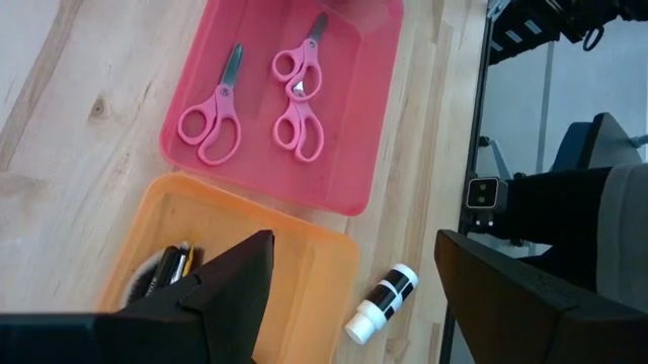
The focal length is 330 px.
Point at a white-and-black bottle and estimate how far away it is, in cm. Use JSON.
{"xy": [384, 302], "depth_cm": 35.7}
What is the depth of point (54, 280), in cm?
24.4
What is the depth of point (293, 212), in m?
0.34
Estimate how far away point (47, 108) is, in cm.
25.0
